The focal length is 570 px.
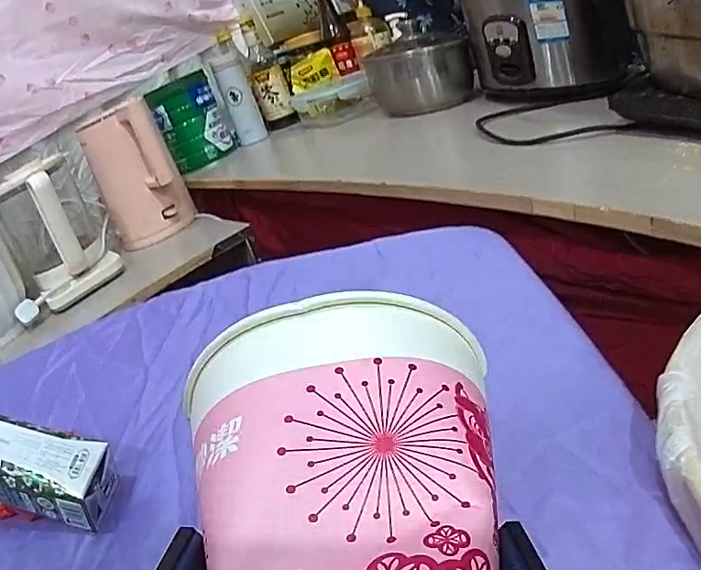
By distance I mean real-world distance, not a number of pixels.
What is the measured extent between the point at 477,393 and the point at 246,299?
0.396 meters

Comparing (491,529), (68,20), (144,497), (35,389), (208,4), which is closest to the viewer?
(491,529)

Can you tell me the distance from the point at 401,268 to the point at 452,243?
0.205 feet

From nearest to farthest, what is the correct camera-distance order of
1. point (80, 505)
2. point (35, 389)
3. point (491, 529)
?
point (491, 529) → point (80, 505) → point (35, 389)

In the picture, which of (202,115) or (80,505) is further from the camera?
(202,115)

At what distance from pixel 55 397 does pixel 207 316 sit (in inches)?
6.42

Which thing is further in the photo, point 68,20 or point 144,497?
point 68,20

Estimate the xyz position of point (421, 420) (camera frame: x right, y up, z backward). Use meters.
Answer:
(0.014, -0.027, -0.111)

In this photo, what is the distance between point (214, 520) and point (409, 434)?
0.043 m

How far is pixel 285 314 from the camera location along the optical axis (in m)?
0.127

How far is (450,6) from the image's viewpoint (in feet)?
3.746

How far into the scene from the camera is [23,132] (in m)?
0.900

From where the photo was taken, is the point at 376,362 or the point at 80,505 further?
the point at 80,505

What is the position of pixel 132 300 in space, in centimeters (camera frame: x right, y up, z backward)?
(-29.7, -1.3, -73.9)

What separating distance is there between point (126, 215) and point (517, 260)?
0.679m

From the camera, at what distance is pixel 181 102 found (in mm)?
993

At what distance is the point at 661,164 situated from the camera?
1.583 ft

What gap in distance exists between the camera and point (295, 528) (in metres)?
0.095

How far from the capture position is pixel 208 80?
102.6 centimetres

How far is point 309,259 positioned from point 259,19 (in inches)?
34.20

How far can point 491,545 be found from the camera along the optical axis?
102 mm

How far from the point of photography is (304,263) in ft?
1.763

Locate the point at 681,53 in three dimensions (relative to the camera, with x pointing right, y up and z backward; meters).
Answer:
(0.342, 0.264, -0.496)
